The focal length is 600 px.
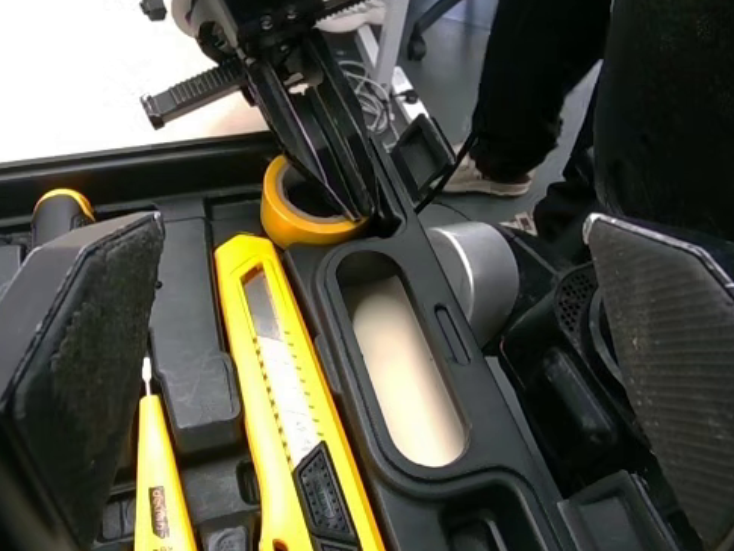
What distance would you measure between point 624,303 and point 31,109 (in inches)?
14.30

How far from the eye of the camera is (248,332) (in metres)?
0.222

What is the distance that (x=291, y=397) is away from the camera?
8.21 inches

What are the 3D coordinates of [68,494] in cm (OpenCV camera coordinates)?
(-3.3, 2.4, 6.3)

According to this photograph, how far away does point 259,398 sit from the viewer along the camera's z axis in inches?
8.10

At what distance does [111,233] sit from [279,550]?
5.31 inches

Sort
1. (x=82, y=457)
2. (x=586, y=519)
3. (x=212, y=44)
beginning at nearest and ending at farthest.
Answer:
(x=82, y=457) → (x=586, y=519) → (x=212, y=44)

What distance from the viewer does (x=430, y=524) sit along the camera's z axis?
0.622 feet

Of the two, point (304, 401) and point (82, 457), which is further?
point (304, 401)

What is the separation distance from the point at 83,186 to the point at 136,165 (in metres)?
0.025

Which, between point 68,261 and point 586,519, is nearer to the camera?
point 68,261

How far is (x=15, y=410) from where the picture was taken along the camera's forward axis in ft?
0.179

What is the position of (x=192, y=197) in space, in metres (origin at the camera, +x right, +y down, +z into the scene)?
(-0.082, -0.037, 0.275)

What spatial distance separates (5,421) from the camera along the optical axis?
0.175 ft

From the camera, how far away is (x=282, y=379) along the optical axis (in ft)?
0.696

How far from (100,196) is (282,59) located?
0.101 metres

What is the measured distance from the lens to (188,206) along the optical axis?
10.63 inches

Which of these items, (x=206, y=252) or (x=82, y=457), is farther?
(x=206, y=252)

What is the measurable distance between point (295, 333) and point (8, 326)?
166 mm

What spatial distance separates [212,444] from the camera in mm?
197

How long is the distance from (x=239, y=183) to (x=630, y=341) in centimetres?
22.2

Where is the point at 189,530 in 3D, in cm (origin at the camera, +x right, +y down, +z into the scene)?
(-5.4, 7.8, 17.9)

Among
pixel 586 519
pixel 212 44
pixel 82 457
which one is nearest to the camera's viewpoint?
pixel 82 457
